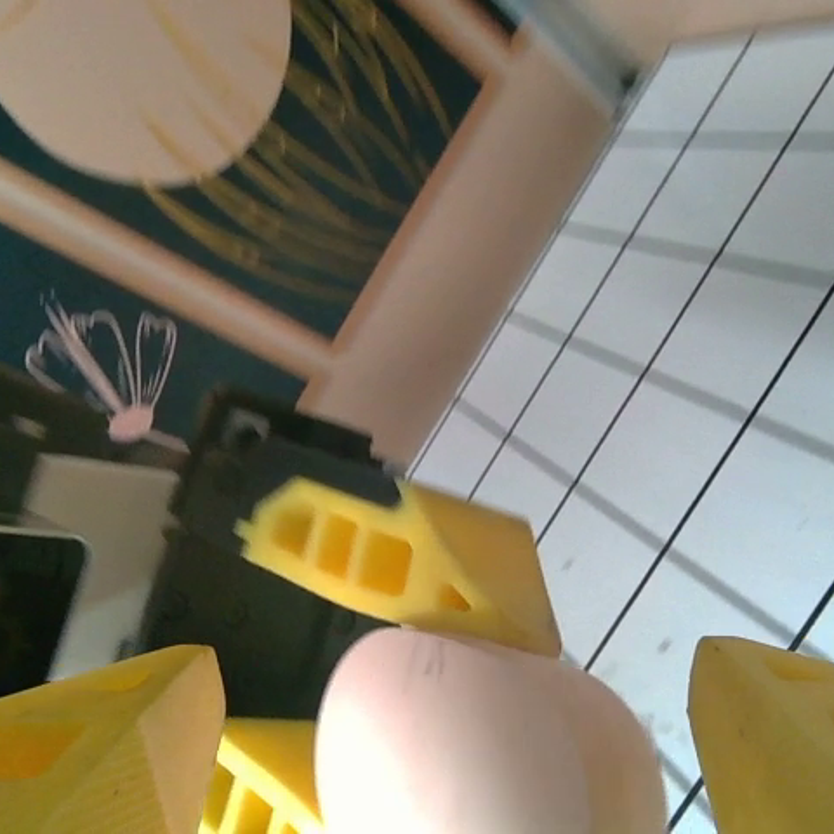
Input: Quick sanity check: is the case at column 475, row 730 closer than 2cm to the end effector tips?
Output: Yep
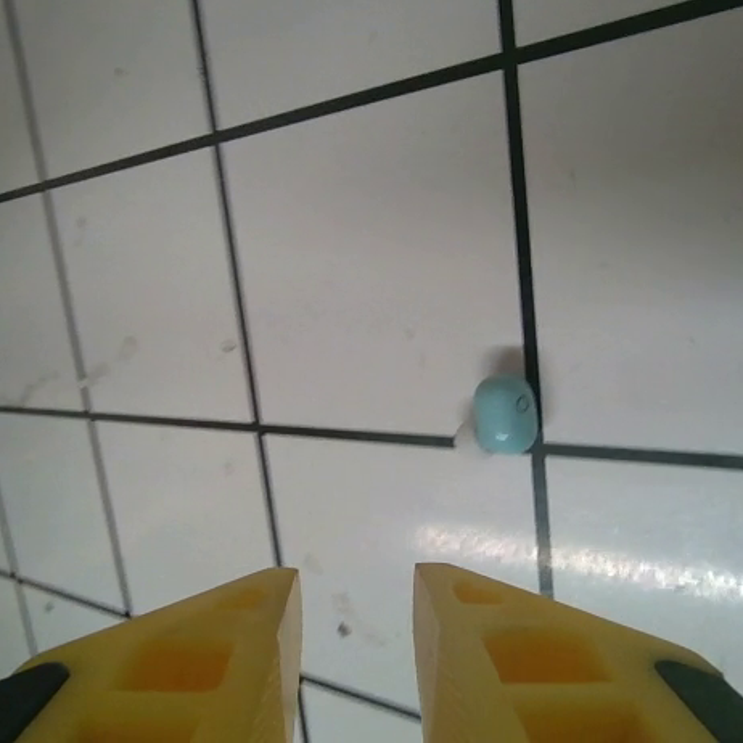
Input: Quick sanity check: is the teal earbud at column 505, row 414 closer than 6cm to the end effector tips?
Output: Nope
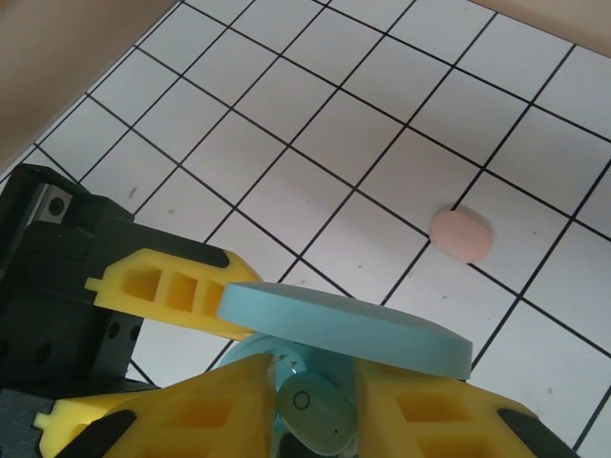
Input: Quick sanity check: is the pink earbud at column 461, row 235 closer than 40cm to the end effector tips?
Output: Yep
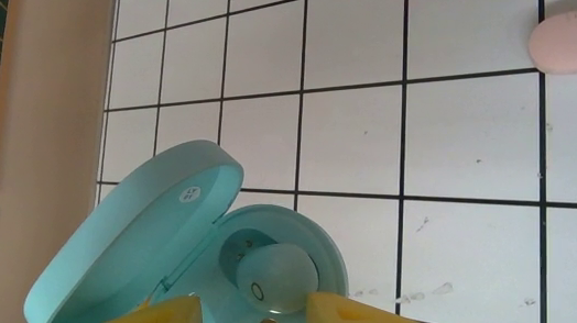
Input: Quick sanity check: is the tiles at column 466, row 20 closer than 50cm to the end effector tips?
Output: Yep
